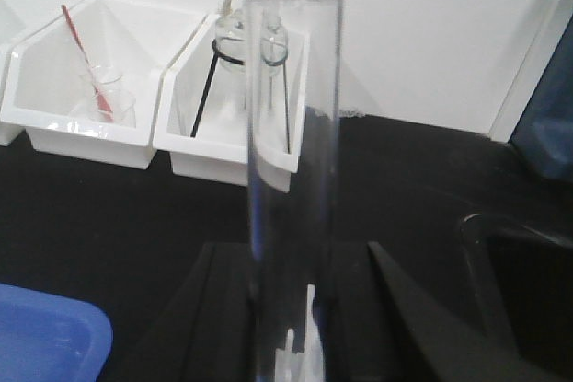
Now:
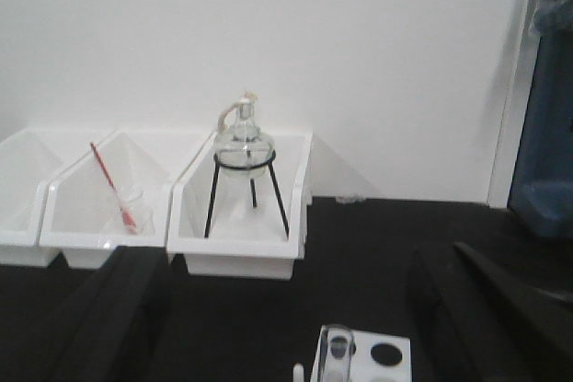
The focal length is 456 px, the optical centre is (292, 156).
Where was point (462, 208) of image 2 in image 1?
[463, 137]
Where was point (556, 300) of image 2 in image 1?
[550, 242]
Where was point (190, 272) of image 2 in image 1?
[175, 171]
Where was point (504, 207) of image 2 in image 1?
[505, 141]
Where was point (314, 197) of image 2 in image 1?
[309, 105]
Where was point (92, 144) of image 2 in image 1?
[64, 6]
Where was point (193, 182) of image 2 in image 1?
[185, 72]
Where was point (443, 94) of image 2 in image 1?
[476, 9]
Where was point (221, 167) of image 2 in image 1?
[219, 57]
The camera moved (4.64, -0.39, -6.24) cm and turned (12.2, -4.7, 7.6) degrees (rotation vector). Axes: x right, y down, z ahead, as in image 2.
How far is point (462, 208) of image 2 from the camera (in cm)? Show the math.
Match in image 1: (463, 137)
Lens distortion: small
Without the rotation = (463, 137) rotated by (-12.2, 4.7, -7.6) degrees = (511, 209)
Disparity in x = 511 - 462 = 49 px
Pixels from centre = 511 - 292 = 219 px
Depth = (focal length * move right - pixels from centre * move ahead) / disparity = (456 * 4.64 - 219 * (-6.24)) / 49 = (2115.84 - (-1366.56)) / 49 = 3482.4 / 49 = 71.1 cm
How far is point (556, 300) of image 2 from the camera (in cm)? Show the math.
Match in image 1: (550, 242)
Lens distortion: small
Without the rotation = (550, 242) rotated by (-12.2, 4.7, -7.6) degrees = (637, 313)
Disparity in x = 637 - 556 = 81 px
Pixels from centre = 637 - 292 = 345 px
Depth = (focal length * move right - pixels from centre * move ahead) / disparity = (456 * 4.64 - 345 * (-6.24)) / 81 = (2115.84 - (-2152.8)) / 81 = 4268.64 / 81 = 52.7 cm
